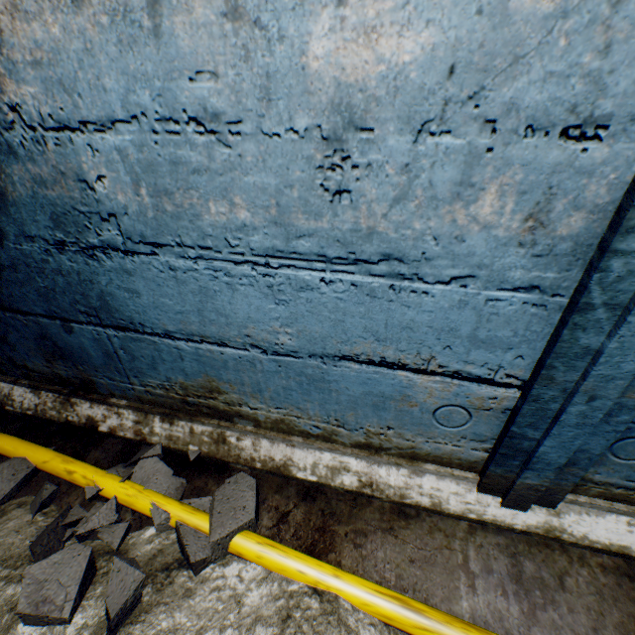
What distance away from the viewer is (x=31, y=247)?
1.06m

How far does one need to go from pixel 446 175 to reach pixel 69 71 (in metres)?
0.87

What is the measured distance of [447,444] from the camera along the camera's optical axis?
1124 mm

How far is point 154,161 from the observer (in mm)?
789

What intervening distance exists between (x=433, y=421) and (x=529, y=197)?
2.41 ft

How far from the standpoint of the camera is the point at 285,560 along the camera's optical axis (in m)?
1.05

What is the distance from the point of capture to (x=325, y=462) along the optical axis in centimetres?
129

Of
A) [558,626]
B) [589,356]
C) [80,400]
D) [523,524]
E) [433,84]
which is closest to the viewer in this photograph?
[433,84]

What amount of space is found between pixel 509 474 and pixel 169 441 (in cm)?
137

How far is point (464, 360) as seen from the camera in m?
0.91

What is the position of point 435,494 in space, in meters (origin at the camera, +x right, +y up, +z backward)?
(0.45, -0.67, -1.21)

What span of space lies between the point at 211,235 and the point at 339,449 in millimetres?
928

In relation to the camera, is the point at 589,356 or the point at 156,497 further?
the point at 156,497

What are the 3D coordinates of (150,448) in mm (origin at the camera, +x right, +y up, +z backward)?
(-737, -579, -1399)

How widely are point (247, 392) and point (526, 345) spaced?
933 millimetres

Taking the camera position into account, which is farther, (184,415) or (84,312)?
(184,415)

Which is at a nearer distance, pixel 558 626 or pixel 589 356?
pixel 589 356

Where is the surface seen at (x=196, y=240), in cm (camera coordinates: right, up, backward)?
(-34, 22, -89)

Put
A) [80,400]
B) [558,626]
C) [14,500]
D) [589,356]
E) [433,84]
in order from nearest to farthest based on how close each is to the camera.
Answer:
[433,84] → [589,356] → [558,626] → [14,500] → [80,400]

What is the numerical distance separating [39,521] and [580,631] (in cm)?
185

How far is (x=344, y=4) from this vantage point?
55cm

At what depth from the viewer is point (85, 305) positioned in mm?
1160

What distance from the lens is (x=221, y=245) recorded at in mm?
881
